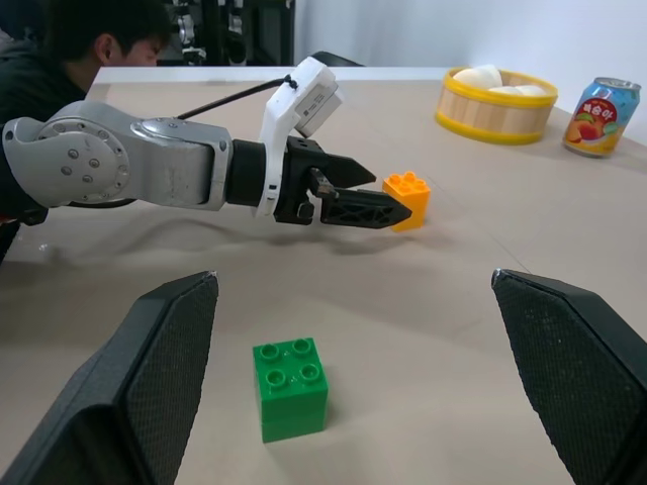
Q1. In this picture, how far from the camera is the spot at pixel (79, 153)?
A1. The camera is 23.6 centimeters from the spot at pixel (79, 153).

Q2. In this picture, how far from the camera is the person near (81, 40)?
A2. I'd say 78.3 centimeters.

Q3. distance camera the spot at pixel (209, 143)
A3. Somewhere near 26.7 centimeters.

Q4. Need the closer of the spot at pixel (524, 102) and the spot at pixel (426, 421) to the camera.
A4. The spot at pixel (426, 421), I think.

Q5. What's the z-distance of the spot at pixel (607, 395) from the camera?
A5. The spot at pixel (607, 395) sits about 6.4 centimeters away.

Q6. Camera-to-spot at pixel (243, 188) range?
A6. Close to 28.8 centimeters.

